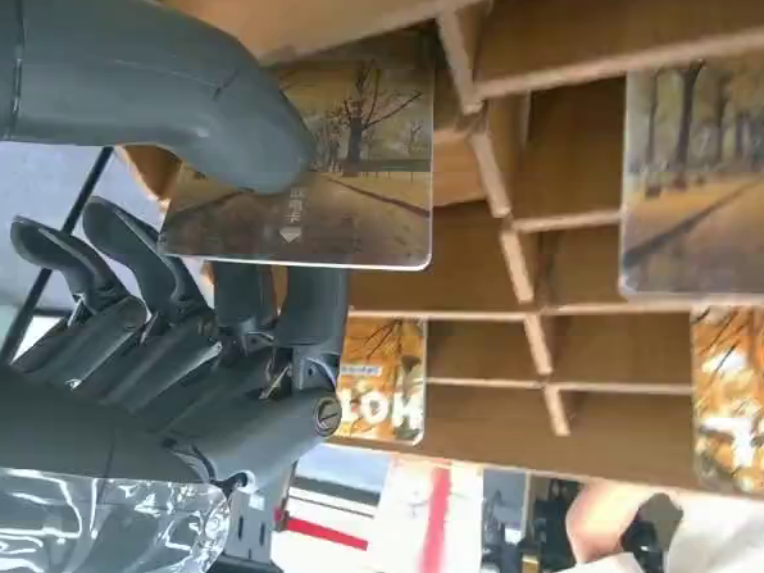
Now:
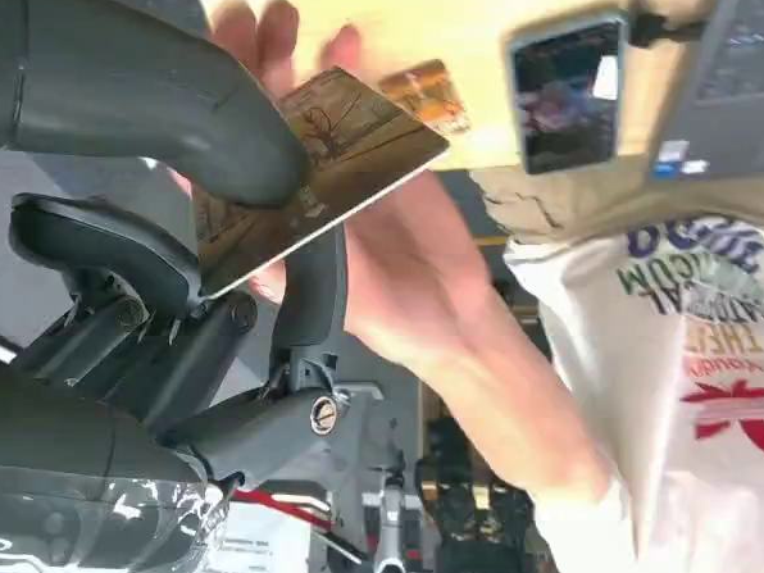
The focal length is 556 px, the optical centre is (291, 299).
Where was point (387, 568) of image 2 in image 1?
out of view
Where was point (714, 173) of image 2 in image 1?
out of view
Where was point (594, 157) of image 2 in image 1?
hidden
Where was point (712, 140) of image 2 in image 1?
out of view
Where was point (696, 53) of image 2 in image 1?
out of view
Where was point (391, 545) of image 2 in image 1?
out of view
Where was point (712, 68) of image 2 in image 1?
out of view
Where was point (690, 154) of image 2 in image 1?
out of view
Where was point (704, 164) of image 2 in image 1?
out of view
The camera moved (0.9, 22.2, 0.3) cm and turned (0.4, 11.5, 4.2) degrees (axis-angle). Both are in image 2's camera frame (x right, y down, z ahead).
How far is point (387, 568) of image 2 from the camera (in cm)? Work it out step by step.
Match in image 1: out of view, so can't triangulate
Estimated depth ~ 193.7 cm
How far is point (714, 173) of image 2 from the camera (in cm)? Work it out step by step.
Match in image 1: out of view, so can't triangulate
Estimated depth ~ 50.4 cm
